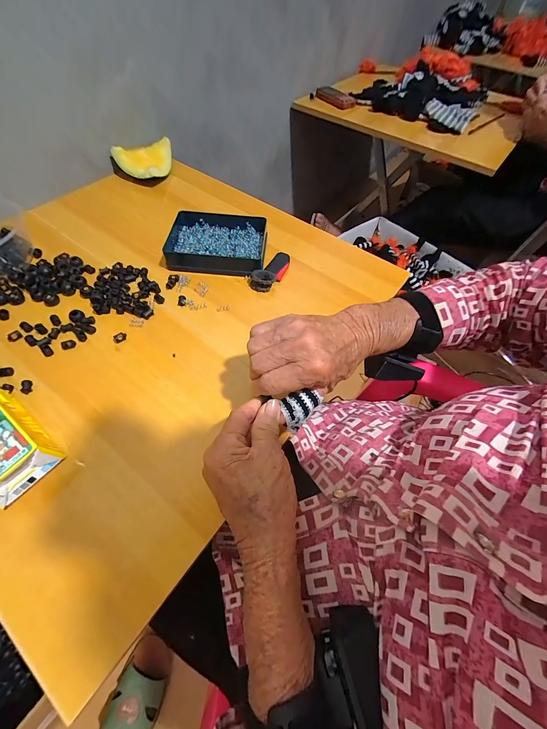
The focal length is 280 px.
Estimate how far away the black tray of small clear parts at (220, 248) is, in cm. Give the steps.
Opposite edges: (166, 240), (265, 248)
True span ≈ 15.8 cm
Span in the image = √((265 − 166)² + (248 − 240)²) = 99 px
Depth = focal length × true span / span in the image = 280 × 15.8 / 99 = 44.7 cm
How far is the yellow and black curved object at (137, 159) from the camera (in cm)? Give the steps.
Opposite edges: (109, 158), (172, 158)
True span ≈ 12.3 cm
Span in the image = 172 − 109 = 63 px
Depth = focal length × true span / span in the image = 280 × 12.3 / 63 = 54.7 cm
